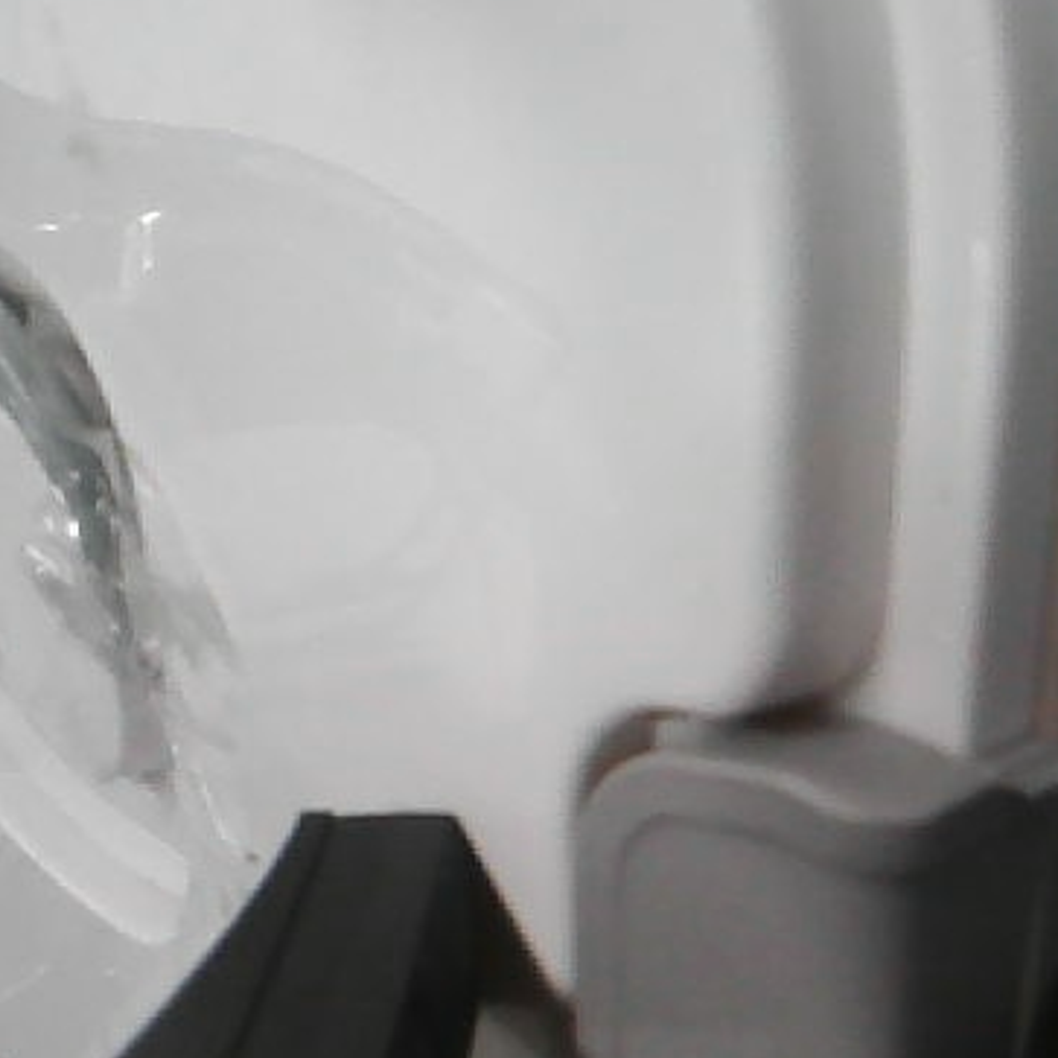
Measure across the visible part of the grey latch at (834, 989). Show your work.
True size ≈ 3.1 cm
Opposite edges: (581, 989), (1044, 989)
Size in pixels = 1044 − 581 = 463 px
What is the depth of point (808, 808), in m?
0.08
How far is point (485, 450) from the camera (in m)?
0.10
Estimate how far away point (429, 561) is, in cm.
11.0
